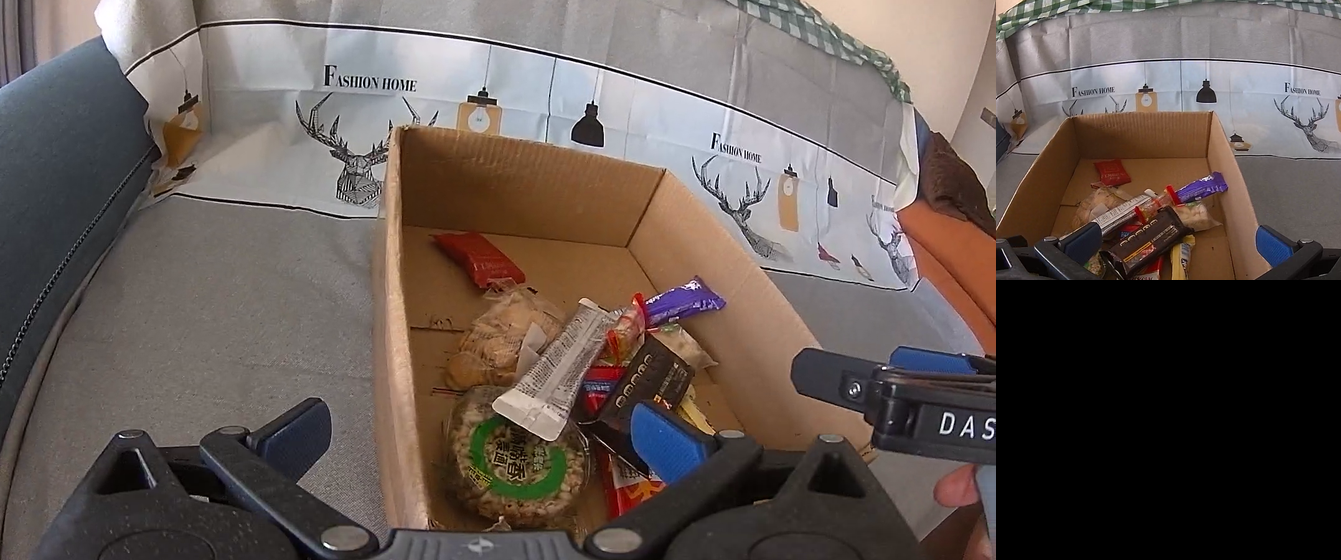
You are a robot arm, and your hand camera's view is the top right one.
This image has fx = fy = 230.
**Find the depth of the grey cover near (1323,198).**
389 millimetres

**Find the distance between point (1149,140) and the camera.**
455 millimetres

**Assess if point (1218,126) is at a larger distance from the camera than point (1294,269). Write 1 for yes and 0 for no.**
1

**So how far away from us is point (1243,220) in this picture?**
244 millimetres

